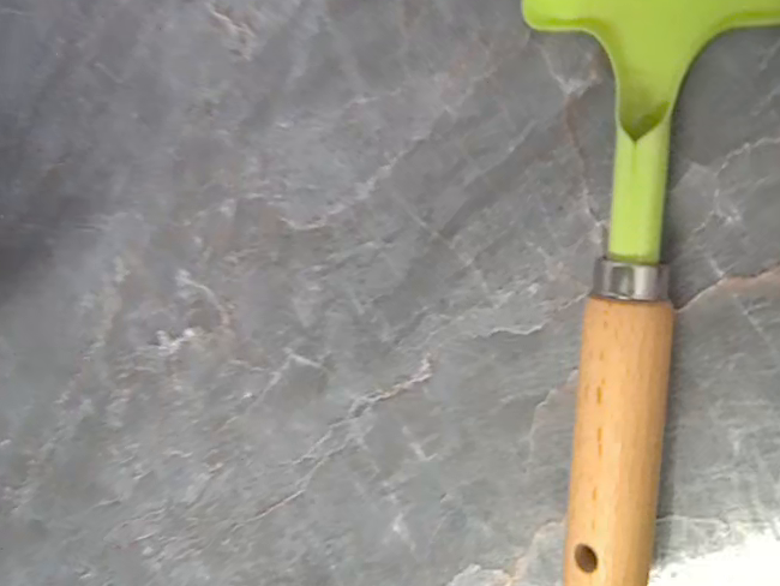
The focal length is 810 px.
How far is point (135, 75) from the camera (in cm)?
28.6
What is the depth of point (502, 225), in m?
0.234
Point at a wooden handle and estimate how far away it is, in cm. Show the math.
Position in the image: (628, 329)
Endpoints: (573, 454), (660, 461)
Size in pixels = sqrt((660 - 573)^2 + (461 - 454)^2) = 87 px
Physical size ≈ 2.2 cm
Distance = focal length * physical size / size in pixels = 810 * 2.2 / 87 = 20.5 cm
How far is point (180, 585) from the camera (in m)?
0.316
